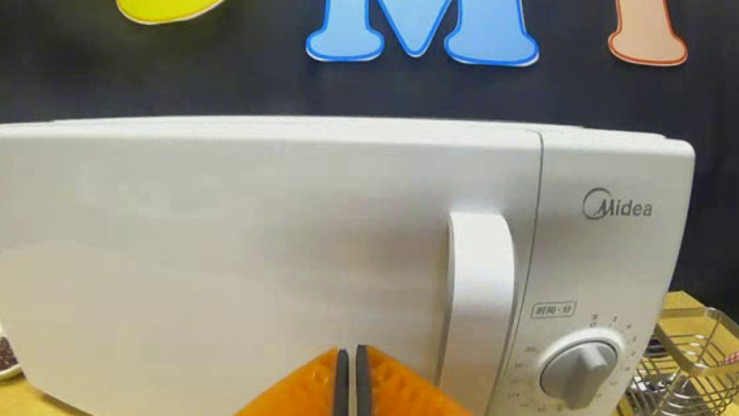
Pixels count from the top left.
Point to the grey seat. Not found.
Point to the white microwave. (243, 258)
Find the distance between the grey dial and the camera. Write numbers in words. Fifteen centimetres.
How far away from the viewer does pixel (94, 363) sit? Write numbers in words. Nineteen centimetres.
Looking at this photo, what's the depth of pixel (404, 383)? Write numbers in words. Twelve centimetres.
